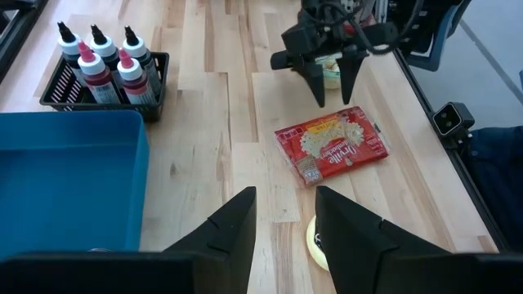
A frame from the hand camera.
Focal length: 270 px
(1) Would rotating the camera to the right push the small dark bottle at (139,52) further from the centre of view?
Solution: yes
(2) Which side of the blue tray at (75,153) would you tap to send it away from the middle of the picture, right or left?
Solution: right
